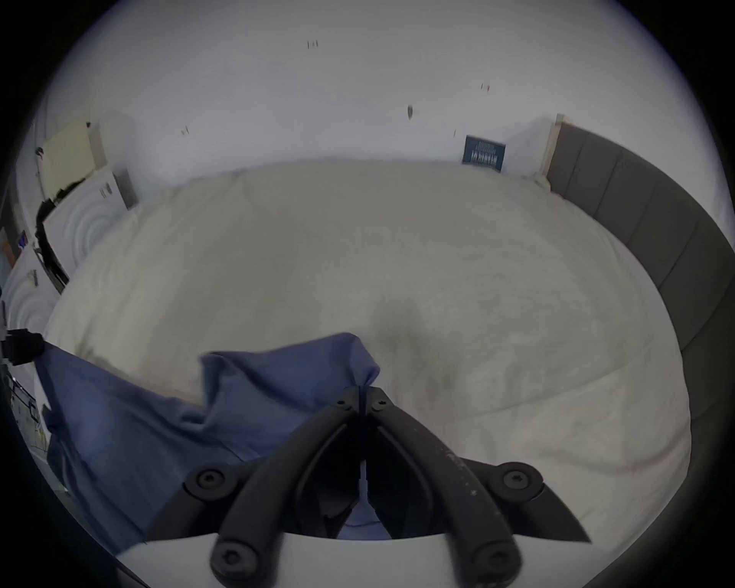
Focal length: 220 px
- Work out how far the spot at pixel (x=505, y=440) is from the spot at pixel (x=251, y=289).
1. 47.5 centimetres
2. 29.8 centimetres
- 2.
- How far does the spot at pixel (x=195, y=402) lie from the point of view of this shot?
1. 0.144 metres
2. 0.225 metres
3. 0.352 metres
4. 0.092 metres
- 1.
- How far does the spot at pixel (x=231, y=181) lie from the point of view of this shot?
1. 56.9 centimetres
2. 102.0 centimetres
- 1.
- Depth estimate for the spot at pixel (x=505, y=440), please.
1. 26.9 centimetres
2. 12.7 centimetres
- 2.
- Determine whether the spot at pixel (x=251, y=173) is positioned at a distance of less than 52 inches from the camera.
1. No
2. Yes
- 2.
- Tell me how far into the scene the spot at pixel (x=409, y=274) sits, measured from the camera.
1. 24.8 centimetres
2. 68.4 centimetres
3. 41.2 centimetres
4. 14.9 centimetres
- 1.
